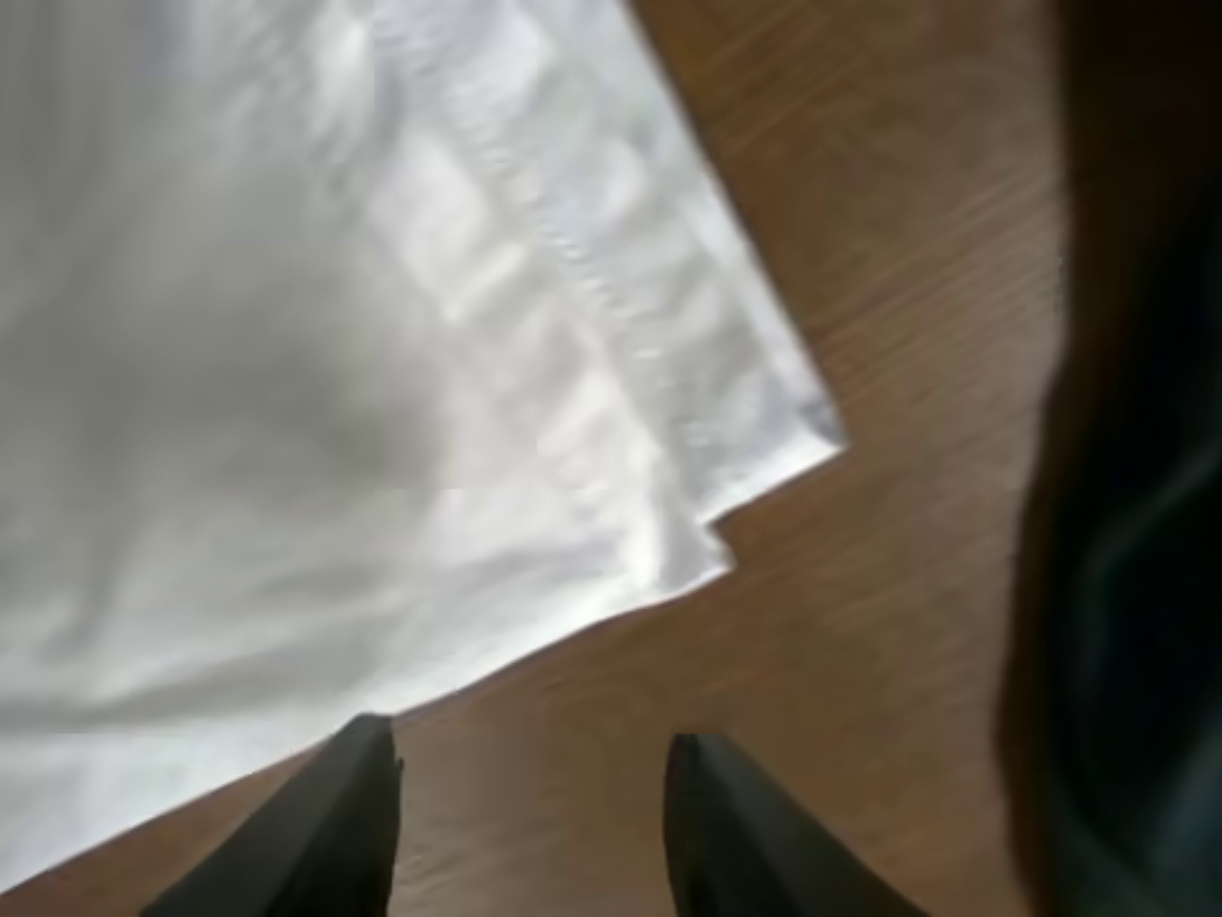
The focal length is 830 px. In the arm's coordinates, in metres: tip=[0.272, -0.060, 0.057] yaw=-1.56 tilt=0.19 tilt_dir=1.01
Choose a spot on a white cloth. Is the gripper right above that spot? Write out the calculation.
White cloth: pixel (268, 378)
Spot straight below the gripper: (588, 524)
Offset right in the picture ≈ -0.063 m
Offset up in the picture ≈ 0.027 m
Picture right, in the arm's axes = (cos(yaw), sin(yaw)) = (cos(-1.56), sin(-1.56)) = (0.011, -1.000)
Picture up, in the arm's axes = (-sin(yaw), cos(yaw)) = (1.000, 0.011)
Move = offset right × picture right + offset up × picture up = -0.063 × (0.011, -1.000) + 0.027 × (1.000, 0.011) = (0.026, 0.063) m
New position = tip + move = (0.272, -0.060) + (0.026, 0.063) = (0.298, 0.003) m
Distance to move = √(0.026² + 0.063²) = 0.068 m
Lined up (within 0.02 m)? 0.068 ≥ 0.02, so no
